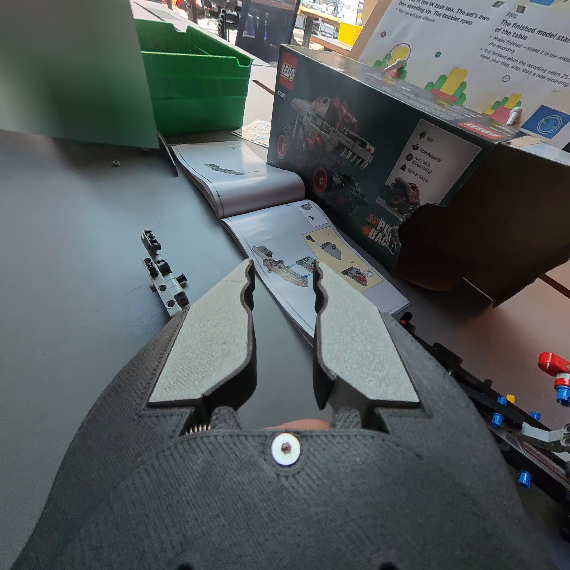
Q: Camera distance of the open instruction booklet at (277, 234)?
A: 27.2 centimeters
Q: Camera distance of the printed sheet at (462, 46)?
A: 28.5 centimeters
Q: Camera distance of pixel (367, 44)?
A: 34.5 centimeters
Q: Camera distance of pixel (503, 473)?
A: 5.0 centimeters
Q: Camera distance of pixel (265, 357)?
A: 19.0 centimeters
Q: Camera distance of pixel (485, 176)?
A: 19.4 centimeters
